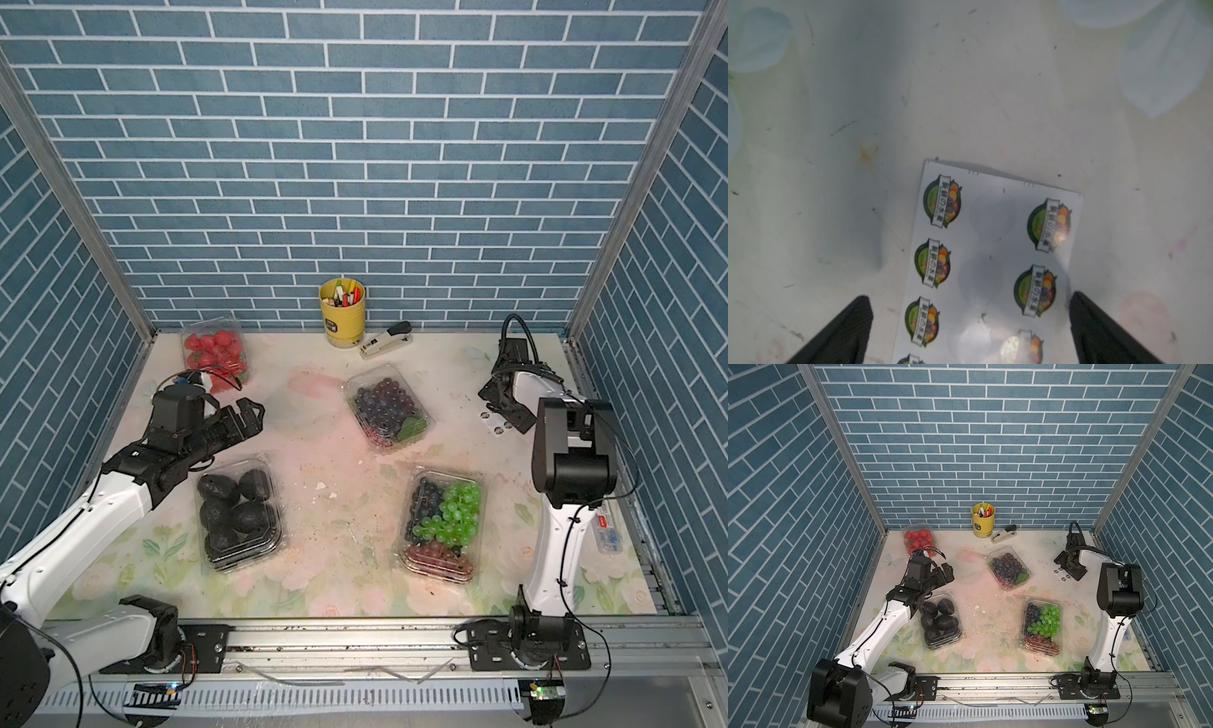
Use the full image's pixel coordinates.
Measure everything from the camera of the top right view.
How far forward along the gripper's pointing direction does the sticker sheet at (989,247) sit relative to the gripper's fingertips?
18 mm
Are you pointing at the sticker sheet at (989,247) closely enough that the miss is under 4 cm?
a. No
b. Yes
b
